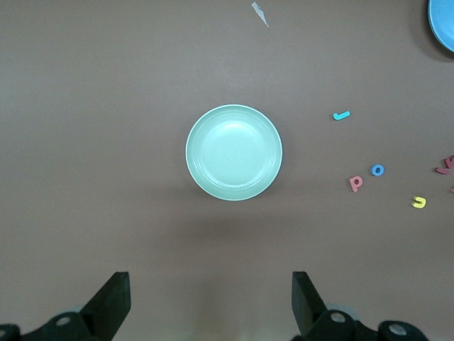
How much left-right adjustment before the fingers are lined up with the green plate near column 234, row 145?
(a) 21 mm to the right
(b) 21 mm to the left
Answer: (a)
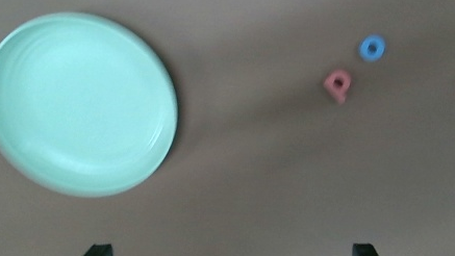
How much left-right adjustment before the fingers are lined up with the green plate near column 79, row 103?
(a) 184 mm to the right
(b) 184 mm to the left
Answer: (b)
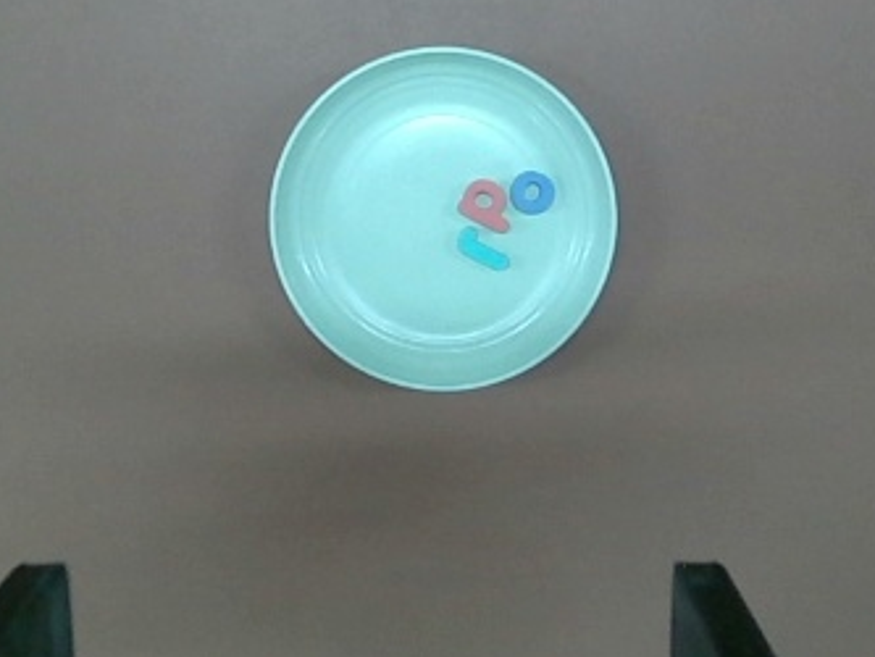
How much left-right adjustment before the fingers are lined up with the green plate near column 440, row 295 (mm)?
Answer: 10 mm to the right
